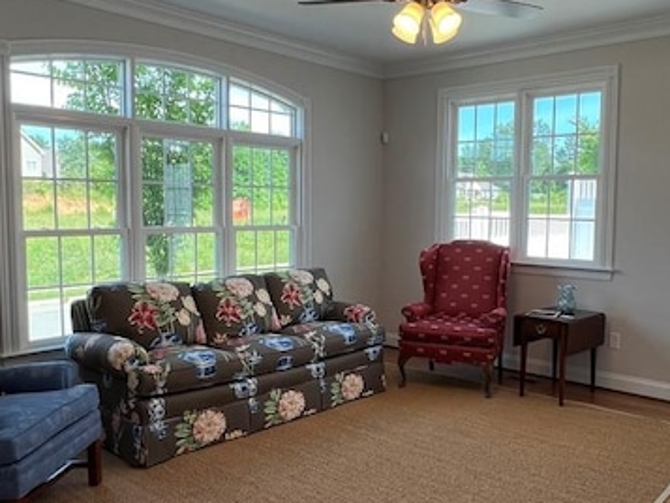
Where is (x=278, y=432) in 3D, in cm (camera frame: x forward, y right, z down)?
(379, -32, 108)

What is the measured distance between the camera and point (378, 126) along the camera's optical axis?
234 inches

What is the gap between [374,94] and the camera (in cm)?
589

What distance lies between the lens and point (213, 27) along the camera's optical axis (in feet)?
15.2

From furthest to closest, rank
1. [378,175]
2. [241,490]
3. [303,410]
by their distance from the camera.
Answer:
[378,175], [303,410], [241,490]

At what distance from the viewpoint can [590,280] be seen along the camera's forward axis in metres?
4.60

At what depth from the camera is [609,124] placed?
4.45m

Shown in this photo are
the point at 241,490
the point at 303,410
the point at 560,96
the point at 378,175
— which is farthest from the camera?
the point at 378,175

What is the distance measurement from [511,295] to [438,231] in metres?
0.90

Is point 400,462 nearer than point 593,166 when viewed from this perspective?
Yes

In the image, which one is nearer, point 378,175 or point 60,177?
point 60,177

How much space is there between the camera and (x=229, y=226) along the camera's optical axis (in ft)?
16.1

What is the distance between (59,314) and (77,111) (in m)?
1.26

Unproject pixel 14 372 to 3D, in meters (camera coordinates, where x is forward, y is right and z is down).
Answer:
(3.13, -1.49, 0.57)

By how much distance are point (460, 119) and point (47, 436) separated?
4.04 m

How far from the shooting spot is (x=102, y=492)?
3042 mm

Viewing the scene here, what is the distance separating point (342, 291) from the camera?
5724mm

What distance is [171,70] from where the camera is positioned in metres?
4.57

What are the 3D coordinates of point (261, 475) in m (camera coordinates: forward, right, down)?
(3.18, -0.36, 1.12)

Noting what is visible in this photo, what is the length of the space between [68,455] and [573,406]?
10.0 feet

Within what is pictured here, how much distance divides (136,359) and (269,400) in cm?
86

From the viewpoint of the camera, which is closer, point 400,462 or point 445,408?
point 400,462

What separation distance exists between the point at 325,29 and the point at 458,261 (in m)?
2.07
